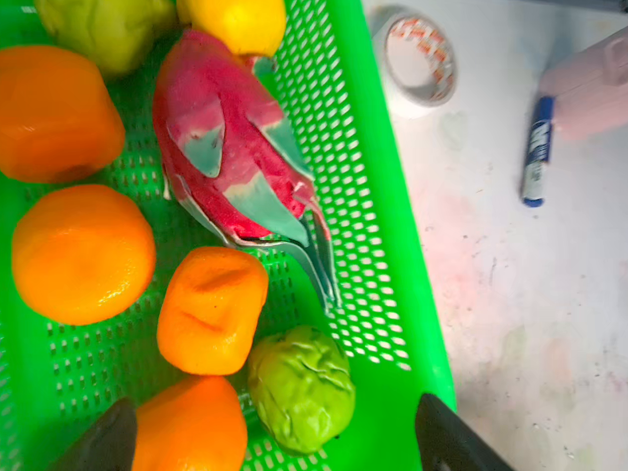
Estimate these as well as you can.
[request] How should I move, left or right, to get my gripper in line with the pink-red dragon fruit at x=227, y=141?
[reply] left
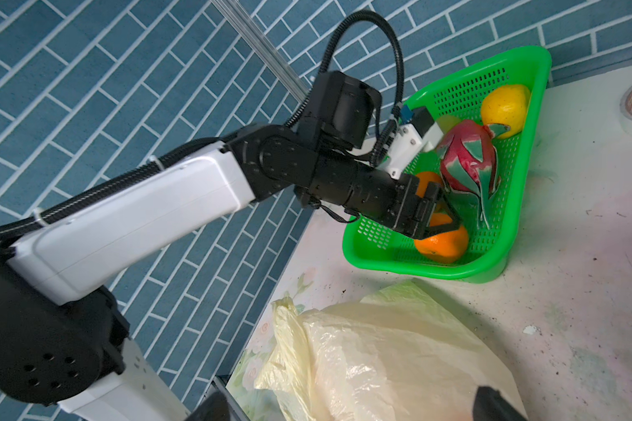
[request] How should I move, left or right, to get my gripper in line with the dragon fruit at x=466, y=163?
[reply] right
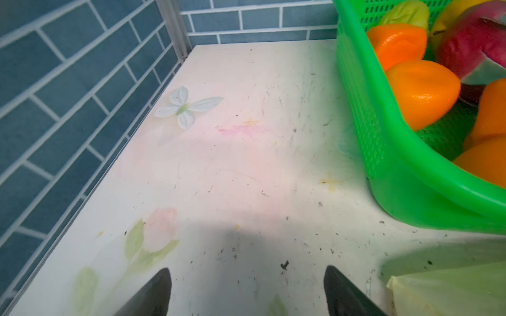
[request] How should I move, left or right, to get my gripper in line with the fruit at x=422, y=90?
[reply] right
